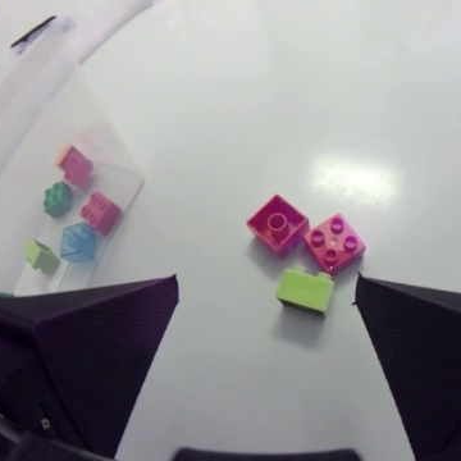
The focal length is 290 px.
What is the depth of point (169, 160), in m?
0.283
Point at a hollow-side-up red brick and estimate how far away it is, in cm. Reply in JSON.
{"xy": [277, 224], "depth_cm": 20.9}
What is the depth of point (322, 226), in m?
0.196
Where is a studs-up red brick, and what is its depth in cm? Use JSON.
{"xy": [333, 242], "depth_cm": 19.0}
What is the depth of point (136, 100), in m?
0.355
